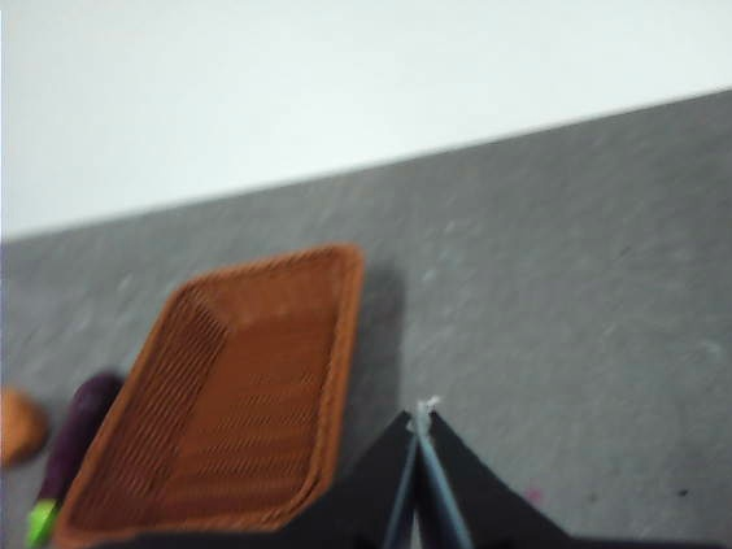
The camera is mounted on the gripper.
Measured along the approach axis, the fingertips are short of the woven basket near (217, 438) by 29.8 centimetres.
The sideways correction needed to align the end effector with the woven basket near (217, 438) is 17.1 centimetres to the left.
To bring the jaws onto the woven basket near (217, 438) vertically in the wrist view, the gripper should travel 20.2 centimetres down.
